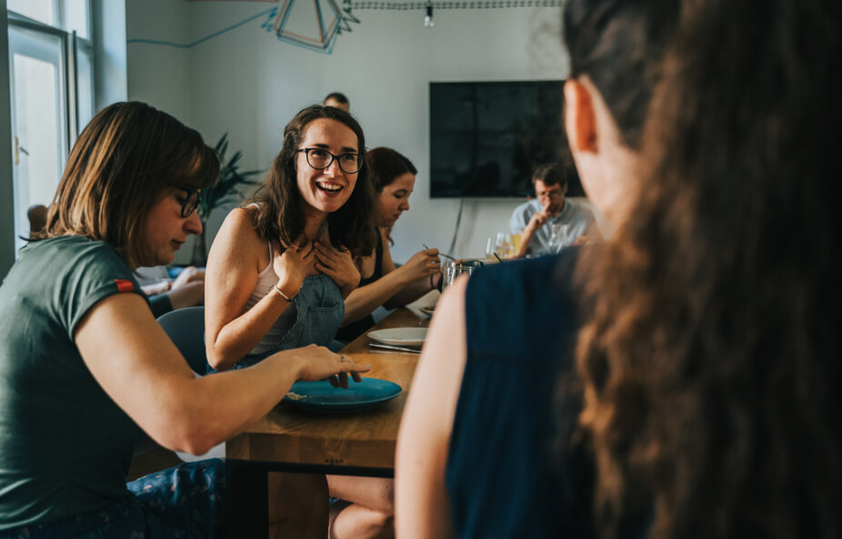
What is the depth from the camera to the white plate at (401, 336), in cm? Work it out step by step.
Edge pixels: (367, 335), (426, 335)
Actual size across the view ≈ 16.4 cm
Size in the image = 426 - 367 = 59 px
Focal length ≈ 660 px
Distance from the camera = focal length · actual size / size in the image = 660 · 16.4 / 59 = 183.5 cm
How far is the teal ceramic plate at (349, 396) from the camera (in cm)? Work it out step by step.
Edge pixels: (283, 398), (401, 391)
Actual size across the view ≈ 21.2 cm
Size in the image = √((401 - 283)² + (398 - 391)²) = 118 px
Distance from the camera = focal length · actual size / size in the image = 660 · 21.2 / 118 = 118.6 cm
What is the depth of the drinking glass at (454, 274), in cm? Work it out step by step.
Edge pixels: (442, 286), (475, 265)
Actual size across the view ≈ 10.8 cm
Size in the image = √((475 - 442)² + (286 - 265)²) = 39 px
Distance from the camera = focal length · actual size / size in the image = 660 · 10.8 / 39 = 182.8 cm
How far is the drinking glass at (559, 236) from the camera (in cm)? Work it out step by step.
Edge pixels: (557, 223), (557, 252)
Actual size across the view ≈ 15.6 cm
Size in the image = 252 - 223 = 29 px
Distance from the camera = focal length · actual size / size in the image = 660 · 15.6 / 29 = 355.0 cm
